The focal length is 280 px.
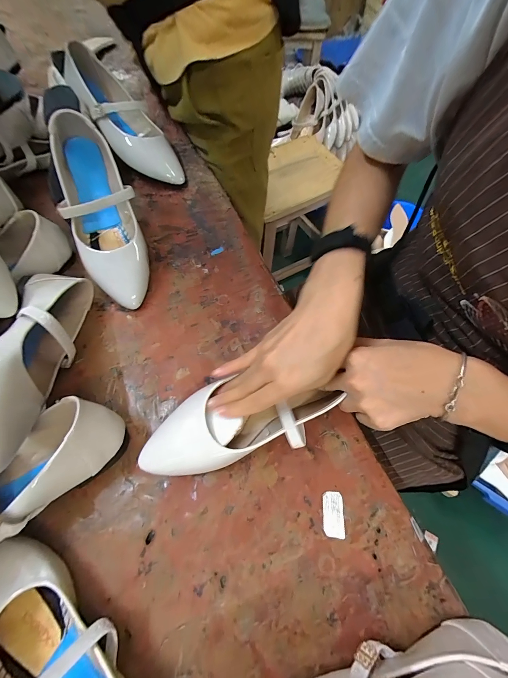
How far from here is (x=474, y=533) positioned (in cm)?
128.3

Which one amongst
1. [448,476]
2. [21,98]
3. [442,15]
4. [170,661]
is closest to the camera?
[442,15]

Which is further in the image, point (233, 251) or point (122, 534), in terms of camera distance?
point (233, 251)

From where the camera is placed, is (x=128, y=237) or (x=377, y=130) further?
(x=128, y=237)

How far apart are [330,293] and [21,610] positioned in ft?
1.27

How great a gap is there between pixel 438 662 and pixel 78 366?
1.379 feet

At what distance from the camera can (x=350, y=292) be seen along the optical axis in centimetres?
25.0

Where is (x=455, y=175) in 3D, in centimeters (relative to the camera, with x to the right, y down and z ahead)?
(14.8, -12.0, 20.8)

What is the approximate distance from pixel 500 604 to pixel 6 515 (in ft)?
5.67

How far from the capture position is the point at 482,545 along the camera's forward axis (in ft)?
4.11

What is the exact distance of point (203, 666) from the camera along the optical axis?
0.24 m

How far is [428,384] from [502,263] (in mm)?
99

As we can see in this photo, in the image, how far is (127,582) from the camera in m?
0.26

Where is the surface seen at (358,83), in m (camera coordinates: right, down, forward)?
(0.098, -0.239, 0.266)

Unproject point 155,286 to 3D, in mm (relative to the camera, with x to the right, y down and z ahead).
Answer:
(-137, -73, 397)

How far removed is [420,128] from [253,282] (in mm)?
234

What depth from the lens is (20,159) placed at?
44.0 centimetres

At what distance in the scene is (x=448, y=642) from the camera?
0.716ft

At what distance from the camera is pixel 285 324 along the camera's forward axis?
267 mm

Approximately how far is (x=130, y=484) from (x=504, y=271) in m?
0.37

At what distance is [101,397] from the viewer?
329 millimetres

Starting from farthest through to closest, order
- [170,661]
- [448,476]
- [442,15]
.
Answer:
[448,476] > [170,661] > [442,15]

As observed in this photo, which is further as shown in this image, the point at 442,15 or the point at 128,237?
the point at 128,237
